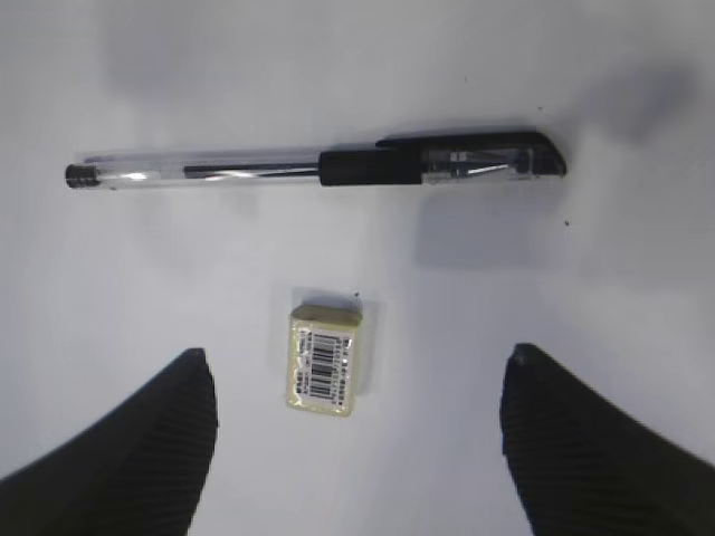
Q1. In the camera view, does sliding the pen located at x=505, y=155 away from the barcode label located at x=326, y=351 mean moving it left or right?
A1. right

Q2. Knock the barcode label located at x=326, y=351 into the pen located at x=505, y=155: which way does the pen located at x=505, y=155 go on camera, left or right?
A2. right

